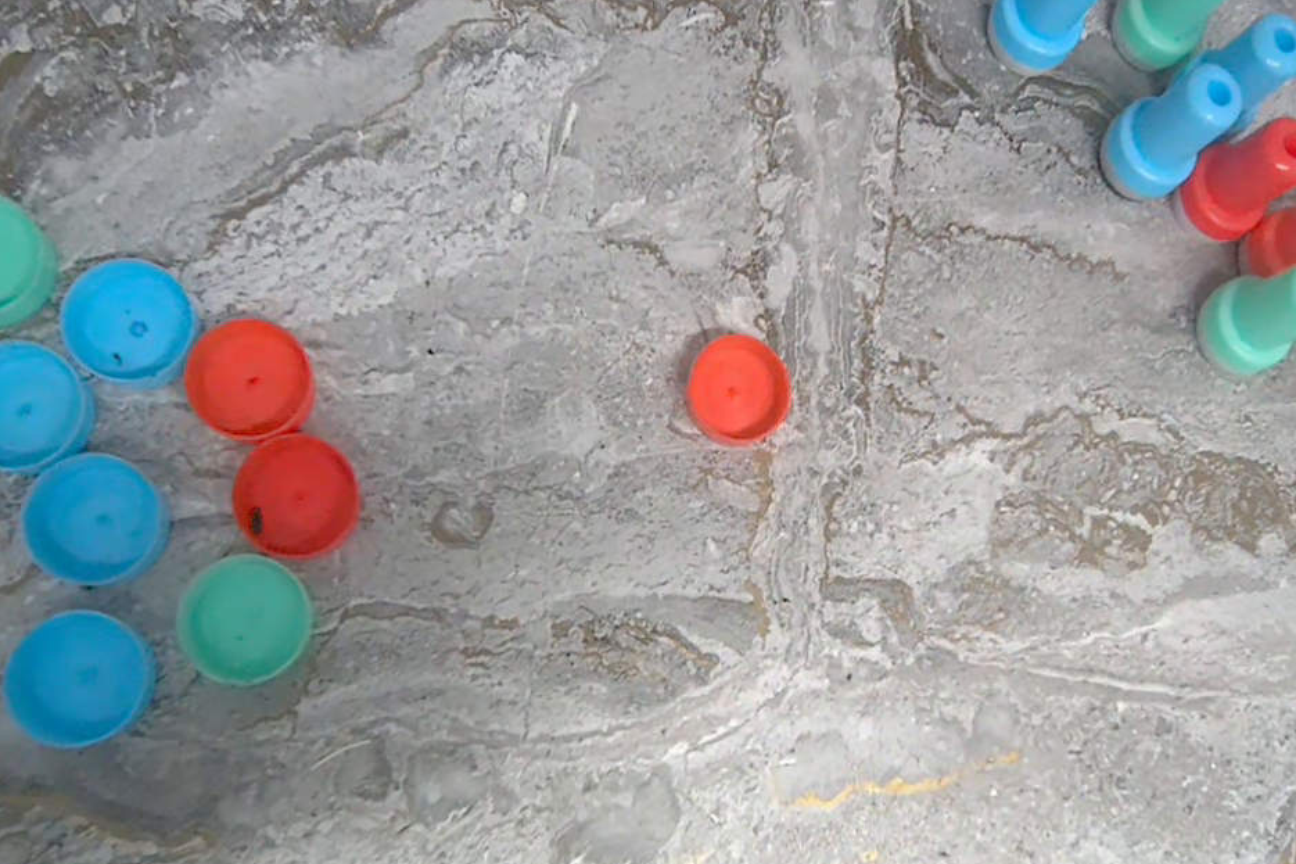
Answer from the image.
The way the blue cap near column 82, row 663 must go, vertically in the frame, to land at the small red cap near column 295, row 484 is up.
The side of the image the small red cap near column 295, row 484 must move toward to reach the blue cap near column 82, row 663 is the left.
